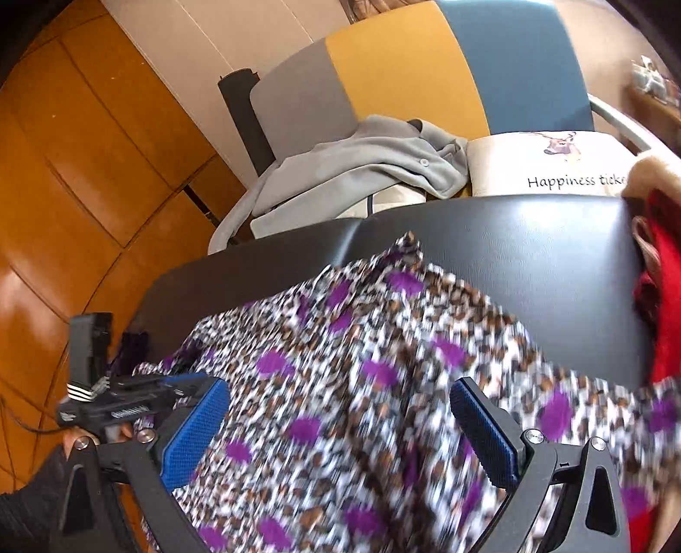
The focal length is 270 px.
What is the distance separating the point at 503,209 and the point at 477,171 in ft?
1.107

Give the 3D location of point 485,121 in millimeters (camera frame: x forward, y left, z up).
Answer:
(596, -415, 459)

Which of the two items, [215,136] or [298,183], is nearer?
[298,183]

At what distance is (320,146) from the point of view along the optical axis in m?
0.815

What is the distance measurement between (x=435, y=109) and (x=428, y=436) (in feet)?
2.628

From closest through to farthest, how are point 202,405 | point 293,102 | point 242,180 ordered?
point 202,405, point 293,102, point 242,180

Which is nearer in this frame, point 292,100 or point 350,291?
point 350,291

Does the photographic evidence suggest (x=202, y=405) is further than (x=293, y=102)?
No

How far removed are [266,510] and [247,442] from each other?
0.071m

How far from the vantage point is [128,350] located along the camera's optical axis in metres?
0.469

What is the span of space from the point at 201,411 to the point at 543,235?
31.4 cm

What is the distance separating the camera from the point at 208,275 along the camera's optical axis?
0.536 m

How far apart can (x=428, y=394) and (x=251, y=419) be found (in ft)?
0.547

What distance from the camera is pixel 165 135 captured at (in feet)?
3.158

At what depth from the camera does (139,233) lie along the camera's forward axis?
0.874 meters

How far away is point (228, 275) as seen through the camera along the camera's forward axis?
1.572 ft

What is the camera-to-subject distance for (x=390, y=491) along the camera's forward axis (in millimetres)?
127

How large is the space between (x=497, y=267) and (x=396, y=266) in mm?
101

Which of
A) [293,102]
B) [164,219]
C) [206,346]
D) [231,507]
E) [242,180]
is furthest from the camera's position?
[242,180]

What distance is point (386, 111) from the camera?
27.28 inches

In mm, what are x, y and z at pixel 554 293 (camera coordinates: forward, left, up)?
(180, -187, -10)

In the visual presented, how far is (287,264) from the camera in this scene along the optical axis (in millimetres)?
399

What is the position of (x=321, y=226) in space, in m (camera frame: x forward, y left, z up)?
(0.425, 0.030, 0.080)
